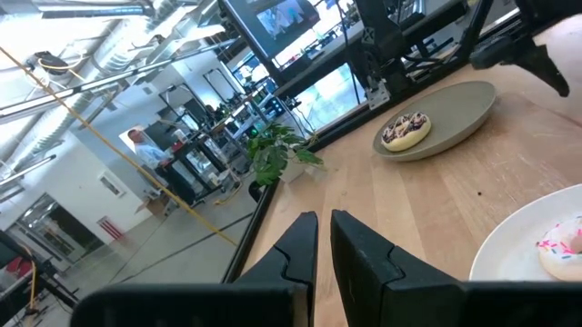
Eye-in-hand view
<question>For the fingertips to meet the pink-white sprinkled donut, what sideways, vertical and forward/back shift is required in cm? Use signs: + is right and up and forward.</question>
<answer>+17.6, -6.5, +7.7</answer>
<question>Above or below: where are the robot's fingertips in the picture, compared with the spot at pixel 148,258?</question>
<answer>above</answer>
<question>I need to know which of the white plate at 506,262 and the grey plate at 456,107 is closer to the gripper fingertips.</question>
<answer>white plate</answer>
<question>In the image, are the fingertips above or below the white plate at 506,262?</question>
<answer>above</answer>
